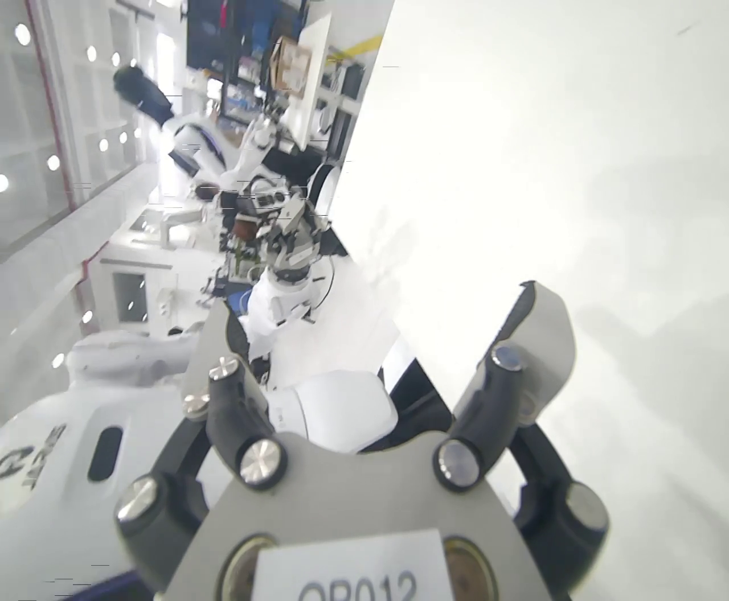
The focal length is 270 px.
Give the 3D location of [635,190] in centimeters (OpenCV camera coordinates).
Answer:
(19.1, -7.0, 18.3)

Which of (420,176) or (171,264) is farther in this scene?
(171,264)

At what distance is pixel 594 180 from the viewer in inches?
8.06

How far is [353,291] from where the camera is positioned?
6.734ft

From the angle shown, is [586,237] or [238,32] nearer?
[586,237]

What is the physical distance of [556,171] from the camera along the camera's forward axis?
22.9cm

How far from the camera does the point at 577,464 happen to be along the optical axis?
0.639ft

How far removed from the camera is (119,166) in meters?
4.993

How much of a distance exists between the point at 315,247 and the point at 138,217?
653.4 cm

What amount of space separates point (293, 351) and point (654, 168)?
3.525 metres

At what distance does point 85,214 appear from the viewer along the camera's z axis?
14.387 feet

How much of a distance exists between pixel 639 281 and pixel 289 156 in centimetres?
238.2

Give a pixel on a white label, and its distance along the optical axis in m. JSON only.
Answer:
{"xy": [353, 569], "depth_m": 0.043}

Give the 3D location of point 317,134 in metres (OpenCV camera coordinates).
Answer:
(-0.519, -1.619, 2.688)

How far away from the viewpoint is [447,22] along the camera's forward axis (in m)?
0.374

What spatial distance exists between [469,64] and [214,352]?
0.434 meters

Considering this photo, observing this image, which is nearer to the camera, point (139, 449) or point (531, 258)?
point (531, 258)

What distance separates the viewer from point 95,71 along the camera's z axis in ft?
13.667
